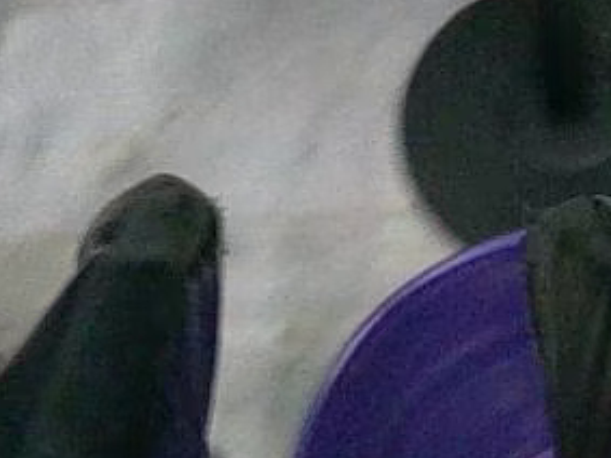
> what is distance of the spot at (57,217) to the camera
Around 33.5 inches
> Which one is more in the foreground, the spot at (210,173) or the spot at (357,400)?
The spot at (357,400)
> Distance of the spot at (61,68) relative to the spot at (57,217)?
Around 7.0 inches
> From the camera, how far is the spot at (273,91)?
Around 32.8 inches
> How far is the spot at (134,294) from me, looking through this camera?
Around 2.8 inches
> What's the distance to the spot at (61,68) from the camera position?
Around 36.5 inches
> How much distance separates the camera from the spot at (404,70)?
Around 31.4 inches
